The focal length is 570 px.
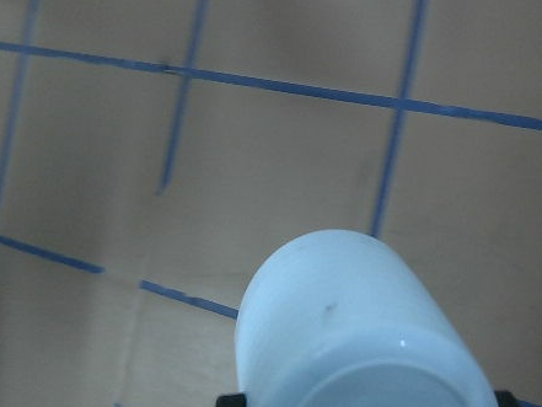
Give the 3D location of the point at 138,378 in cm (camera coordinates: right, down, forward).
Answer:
(-14.5, 19.2, 64.0)

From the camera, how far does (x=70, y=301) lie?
689 mm

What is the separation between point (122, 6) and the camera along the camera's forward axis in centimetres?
68.7

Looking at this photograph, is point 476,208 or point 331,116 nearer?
point 476,208

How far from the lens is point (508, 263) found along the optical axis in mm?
484

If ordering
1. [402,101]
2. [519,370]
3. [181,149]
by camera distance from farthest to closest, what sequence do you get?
[181,149] → [402,101] → [519,370]

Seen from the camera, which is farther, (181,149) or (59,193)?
(59,193)

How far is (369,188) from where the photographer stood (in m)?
0.54

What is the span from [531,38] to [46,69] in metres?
0.56

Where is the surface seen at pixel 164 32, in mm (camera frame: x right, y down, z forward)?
(-119, -192, 659)

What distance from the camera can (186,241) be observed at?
627 mm

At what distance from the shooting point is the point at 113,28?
2.264 ft

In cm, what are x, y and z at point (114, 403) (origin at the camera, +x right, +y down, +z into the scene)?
(-17.4, 22.4, 65.2)

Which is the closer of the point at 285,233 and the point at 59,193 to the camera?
the point at 285,233

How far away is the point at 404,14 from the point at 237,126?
0.665ft

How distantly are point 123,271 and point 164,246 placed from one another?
0.06 meters

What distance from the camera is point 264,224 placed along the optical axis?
1.932 ft

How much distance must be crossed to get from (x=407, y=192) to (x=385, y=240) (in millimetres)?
50

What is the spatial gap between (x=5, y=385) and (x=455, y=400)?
0.73 meters

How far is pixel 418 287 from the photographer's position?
15.2 cm

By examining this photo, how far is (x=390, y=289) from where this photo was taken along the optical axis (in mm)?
140

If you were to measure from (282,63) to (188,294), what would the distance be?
0.26 m

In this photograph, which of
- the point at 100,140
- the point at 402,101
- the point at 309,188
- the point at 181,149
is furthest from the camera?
the point at 100,140
